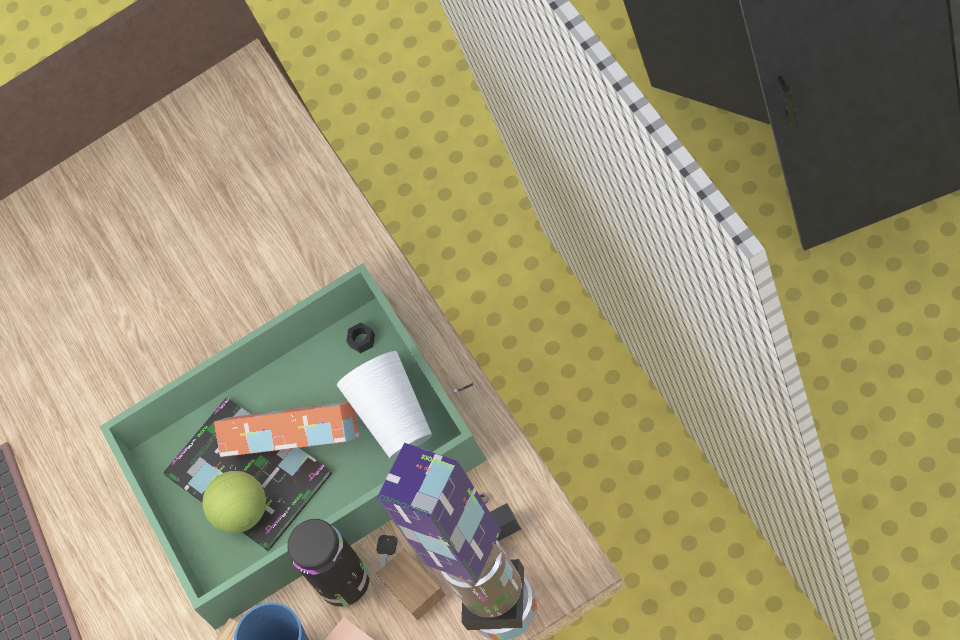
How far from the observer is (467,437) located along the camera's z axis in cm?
281.2

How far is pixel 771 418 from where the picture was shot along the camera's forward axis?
2827 millimetres

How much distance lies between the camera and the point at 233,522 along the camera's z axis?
2844mm

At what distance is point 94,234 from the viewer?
125.31 inches

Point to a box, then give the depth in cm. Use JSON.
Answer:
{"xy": [439, 512], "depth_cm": 242.8}

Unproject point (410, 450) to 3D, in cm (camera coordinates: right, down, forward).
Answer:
(-7.4, 13.9, 245.1)

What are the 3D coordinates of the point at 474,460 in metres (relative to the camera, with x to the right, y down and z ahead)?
(-0.007, 0.175, 2.861)

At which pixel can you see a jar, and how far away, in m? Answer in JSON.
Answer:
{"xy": [328, 562], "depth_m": 2.721}

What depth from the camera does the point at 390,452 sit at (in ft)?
9.261

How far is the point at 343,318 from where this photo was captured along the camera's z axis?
9.903 feet

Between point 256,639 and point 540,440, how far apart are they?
1.173 m

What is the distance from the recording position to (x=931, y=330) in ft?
12.450

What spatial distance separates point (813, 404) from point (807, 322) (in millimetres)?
153

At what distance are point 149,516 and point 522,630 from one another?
1.630 feet

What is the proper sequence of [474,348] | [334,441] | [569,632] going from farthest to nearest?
1. [474,348]
2. [569,632]
3. [334,441]

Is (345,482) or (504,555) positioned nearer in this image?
(504,555)

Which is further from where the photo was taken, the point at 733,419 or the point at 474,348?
the point at 474,348

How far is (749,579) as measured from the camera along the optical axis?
3675mm

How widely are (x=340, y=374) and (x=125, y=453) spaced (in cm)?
29.4
